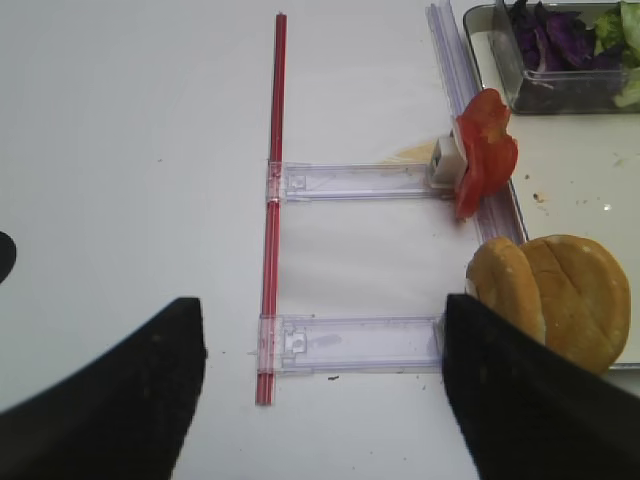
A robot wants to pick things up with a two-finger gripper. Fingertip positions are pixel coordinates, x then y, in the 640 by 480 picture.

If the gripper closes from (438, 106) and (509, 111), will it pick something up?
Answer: No

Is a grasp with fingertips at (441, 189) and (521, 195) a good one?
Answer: Yes

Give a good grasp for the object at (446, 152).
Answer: [[418, 162], [520, 170]]

